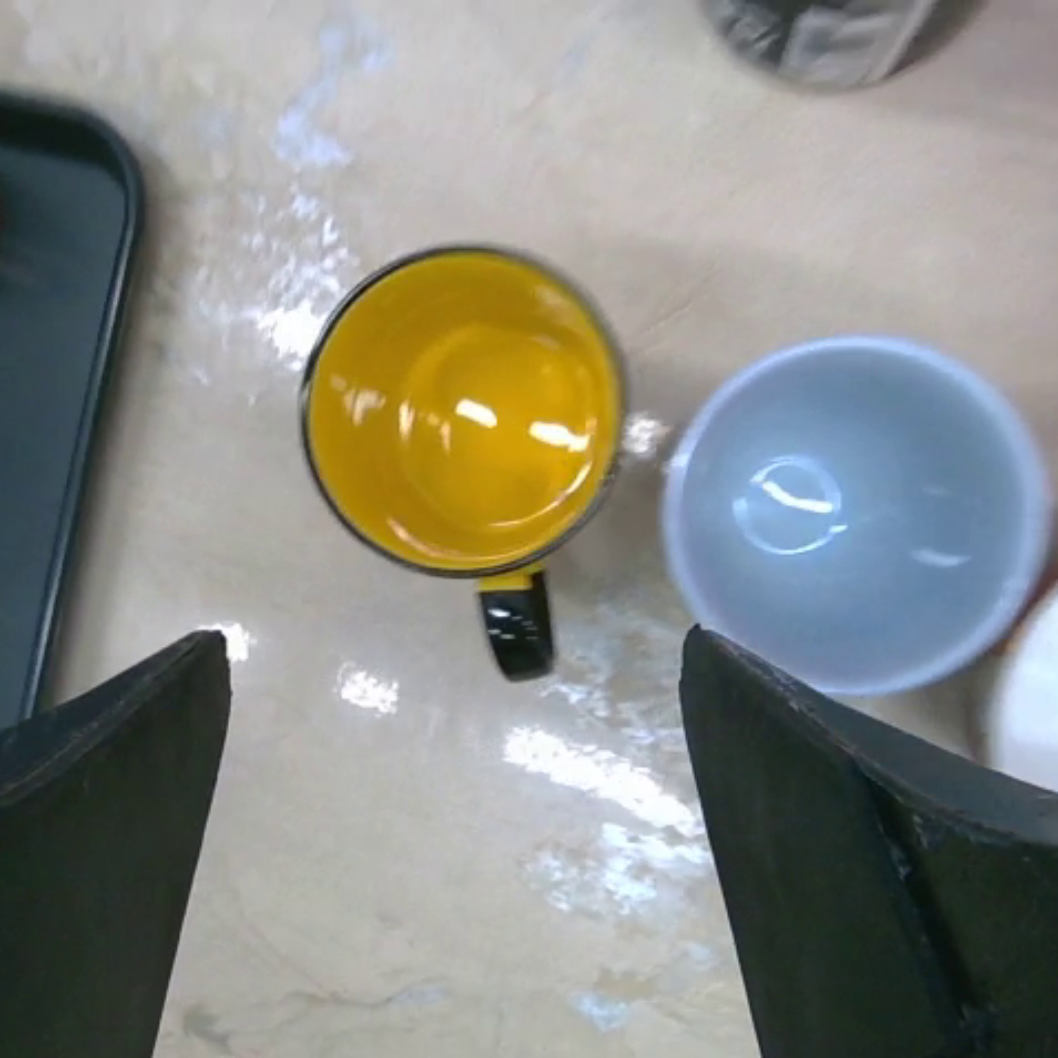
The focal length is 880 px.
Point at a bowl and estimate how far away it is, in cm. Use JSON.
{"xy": [855, 509], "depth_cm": 27.3}
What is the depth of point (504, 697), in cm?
32.1
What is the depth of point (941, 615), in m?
0.21
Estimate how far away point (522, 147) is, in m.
0.31
